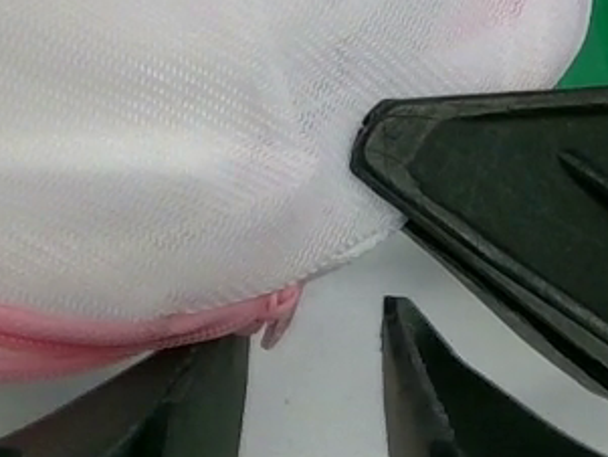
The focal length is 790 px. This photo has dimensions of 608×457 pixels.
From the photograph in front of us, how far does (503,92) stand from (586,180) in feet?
0.068

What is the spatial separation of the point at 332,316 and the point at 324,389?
1.11 inches

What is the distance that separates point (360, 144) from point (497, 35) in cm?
3.4

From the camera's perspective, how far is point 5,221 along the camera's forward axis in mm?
99

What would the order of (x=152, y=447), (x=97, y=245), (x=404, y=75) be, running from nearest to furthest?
(x=152, y=447), (x=97, y=245), (x=404, y=75)

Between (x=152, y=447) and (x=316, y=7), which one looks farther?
(x=316, y=7)

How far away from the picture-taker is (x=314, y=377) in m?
0.298

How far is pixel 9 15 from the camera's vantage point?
9.8cm

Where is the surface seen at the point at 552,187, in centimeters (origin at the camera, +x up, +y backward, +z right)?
(0.7, -13.1, 4.2)

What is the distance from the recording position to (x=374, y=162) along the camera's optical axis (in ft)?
0.400

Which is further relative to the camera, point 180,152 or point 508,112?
point 508,112

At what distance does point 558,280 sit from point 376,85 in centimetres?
4.5

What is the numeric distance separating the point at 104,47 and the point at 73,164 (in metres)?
0.016

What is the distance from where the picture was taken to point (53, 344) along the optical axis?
0.107 m

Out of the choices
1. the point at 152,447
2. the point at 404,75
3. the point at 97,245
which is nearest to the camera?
the point at 152,447

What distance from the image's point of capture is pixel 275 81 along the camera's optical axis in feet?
0.375

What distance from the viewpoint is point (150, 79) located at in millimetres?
106

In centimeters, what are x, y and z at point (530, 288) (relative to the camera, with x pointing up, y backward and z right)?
(-1.0, -12.8, 3.7)

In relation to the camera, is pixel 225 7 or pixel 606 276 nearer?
pixel 225 7

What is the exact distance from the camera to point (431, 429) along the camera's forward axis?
0.084m

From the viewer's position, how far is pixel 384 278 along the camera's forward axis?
33.6cm

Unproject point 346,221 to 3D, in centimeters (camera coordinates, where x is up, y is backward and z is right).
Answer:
(0.1, -12.4, 0.7)
